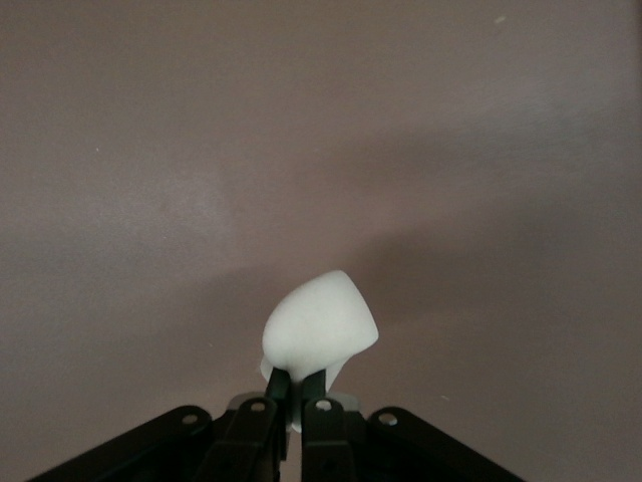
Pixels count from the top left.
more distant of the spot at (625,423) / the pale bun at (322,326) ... The spot at (625,423)
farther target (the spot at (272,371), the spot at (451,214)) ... The spot at (451,214)
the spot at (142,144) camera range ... 24 cm
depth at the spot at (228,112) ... 24 cm
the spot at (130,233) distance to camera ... 25 cm
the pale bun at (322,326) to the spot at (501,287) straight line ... 16 cm
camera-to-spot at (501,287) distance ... 26 cm
